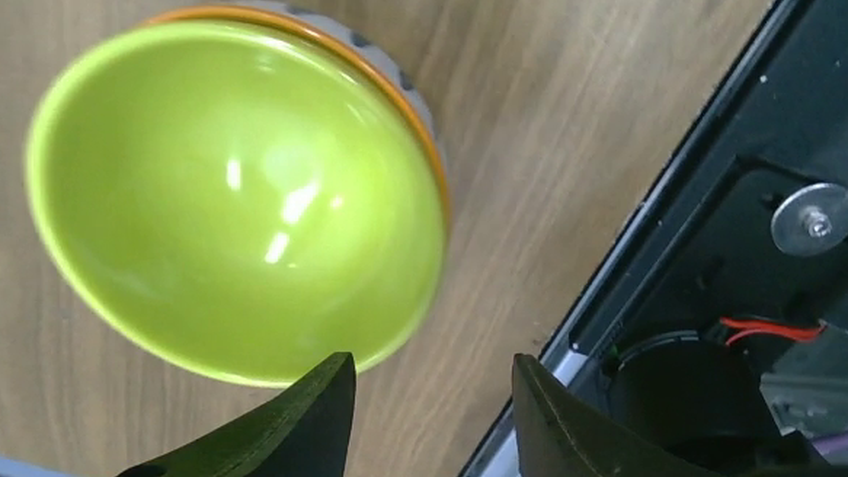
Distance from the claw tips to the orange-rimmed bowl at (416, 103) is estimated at 0.070 meters.
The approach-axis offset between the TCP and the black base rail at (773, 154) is 0.087 meters.
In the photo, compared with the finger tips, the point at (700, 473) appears lower.
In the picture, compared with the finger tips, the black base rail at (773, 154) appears higher.
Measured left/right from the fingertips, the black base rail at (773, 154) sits 0.121 meters to the right.
